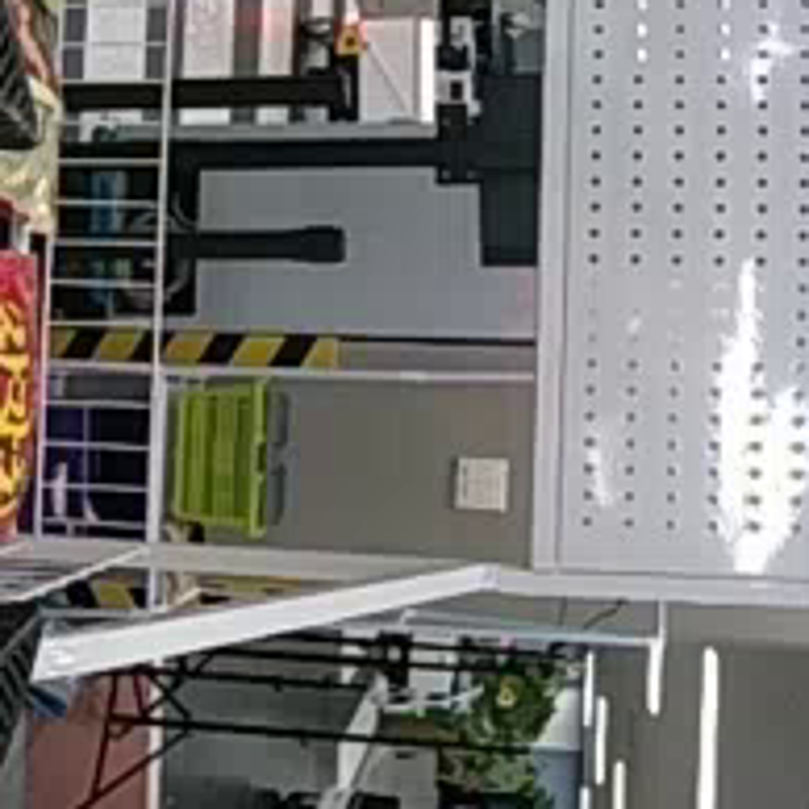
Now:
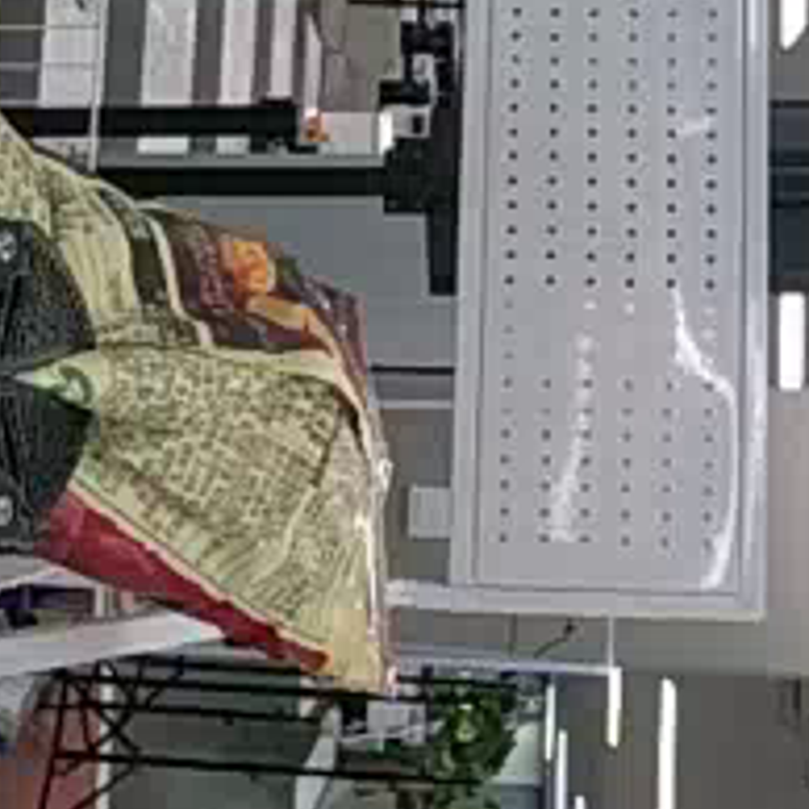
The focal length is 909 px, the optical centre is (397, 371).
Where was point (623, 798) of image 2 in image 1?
[664, 766]
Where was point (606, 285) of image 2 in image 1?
[693, 263]
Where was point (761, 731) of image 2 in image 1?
[808, 703]
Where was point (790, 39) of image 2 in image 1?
out of view
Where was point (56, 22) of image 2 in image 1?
out of view
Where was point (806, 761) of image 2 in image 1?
out of view
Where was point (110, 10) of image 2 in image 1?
out of view
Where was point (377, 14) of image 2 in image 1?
out of view
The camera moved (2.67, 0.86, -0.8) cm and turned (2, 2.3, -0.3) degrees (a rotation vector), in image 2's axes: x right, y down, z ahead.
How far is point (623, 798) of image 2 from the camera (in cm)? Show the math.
Same point in image 1: (664, 766)
Lens distortion: small
Without the rotation = (664, 766) rotated by (-2, -2.3, 0.3) degrees = (627, 801)
Shift in x = 627 - 623 = 4 px, too small to triangulate
Estimated depth ~ 381.6 cm
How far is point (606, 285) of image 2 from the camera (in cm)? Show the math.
Same point in image 1: (693, 263)
Lens distortion: small
Without the rotation = (693, 263) rotated by (-2, -2.3, 0.3) degrees = (653, 298)
Shift in x = 653 - 606 = 47 px
Pixels from centre = 653 - 397 = 256 px
Depth = (focal length * move right - pixels from centre * move ahead) / shift = (909 * 2.67 - 256 * (-0.8)) / 47 = (2427.03 - (-204.8)) / 47 = 2631.83 / 47 = 56.0 cm
